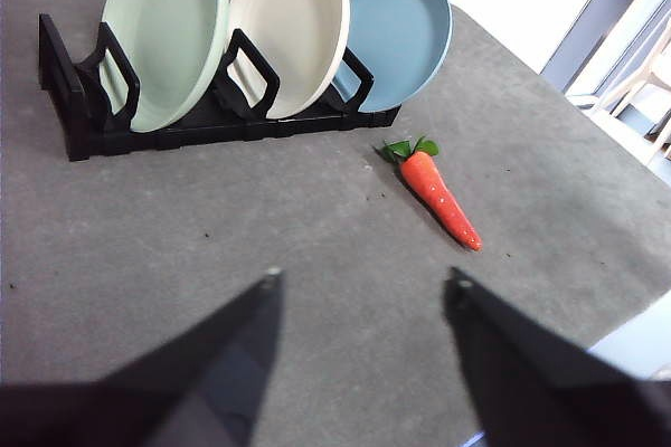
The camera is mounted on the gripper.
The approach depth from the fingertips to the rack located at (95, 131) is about 13.4 inches.
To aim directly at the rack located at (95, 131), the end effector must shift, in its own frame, down.
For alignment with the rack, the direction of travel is left.
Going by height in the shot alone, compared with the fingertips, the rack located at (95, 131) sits higher.
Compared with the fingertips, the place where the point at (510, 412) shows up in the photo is lower.
